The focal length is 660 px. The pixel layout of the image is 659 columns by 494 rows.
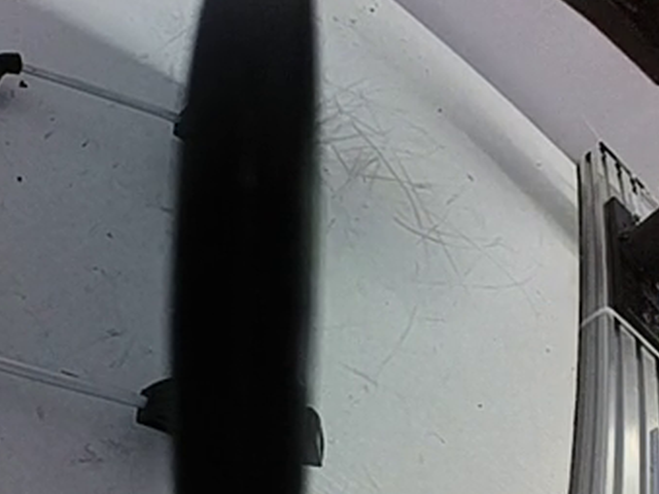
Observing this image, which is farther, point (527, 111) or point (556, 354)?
point (527, 111)

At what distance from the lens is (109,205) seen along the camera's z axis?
0.29m

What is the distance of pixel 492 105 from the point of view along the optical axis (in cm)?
65.9

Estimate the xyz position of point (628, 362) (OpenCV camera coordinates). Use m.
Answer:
(0.236, 0.090, 0.481)

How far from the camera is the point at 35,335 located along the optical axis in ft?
0.75

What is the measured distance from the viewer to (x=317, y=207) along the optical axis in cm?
37.9

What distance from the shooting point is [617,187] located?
705mm

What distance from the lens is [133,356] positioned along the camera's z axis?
250mm

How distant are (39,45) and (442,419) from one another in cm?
29.2

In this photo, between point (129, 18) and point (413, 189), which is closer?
point (129, 18)

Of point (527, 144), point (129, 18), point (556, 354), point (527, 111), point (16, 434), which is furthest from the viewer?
point (527, 111)

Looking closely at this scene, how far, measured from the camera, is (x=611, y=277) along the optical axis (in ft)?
1.79

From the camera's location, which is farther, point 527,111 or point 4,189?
point 527,111

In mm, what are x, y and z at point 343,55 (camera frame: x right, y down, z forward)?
(13, -155, 522)

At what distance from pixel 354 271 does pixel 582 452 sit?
0.19 meters

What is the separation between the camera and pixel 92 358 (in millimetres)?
238

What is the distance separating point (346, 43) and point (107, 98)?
26.7cm

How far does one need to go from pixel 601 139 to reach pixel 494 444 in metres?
0.50

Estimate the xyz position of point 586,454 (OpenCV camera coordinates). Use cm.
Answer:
(16.5, 13.1, 38.9)

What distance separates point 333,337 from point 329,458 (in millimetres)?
66

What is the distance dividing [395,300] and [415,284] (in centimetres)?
2.6

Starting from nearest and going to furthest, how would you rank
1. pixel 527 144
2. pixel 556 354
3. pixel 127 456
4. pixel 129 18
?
pixel 127 456 → pixel 129 18 → pixel 556 354 → pixel 527 144

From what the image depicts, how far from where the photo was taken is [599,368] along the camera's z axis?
0.45 m
